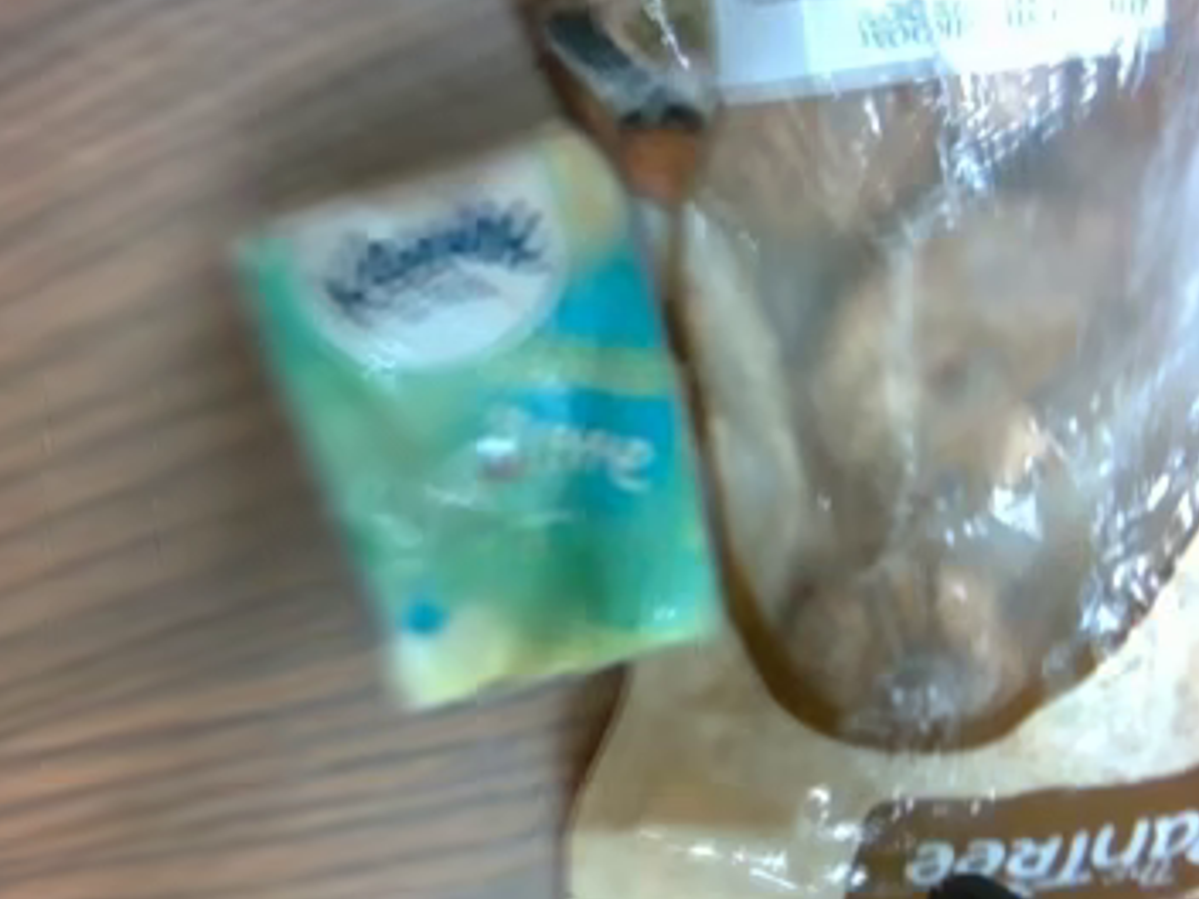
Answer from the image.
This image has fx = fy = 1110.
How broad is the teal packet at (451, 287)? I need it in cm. About 5.1 cm across.
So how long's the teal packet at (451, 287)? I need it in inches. 2.9 in end to end.
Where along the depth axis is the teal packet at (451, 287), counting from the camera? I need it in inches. 5.7 in.
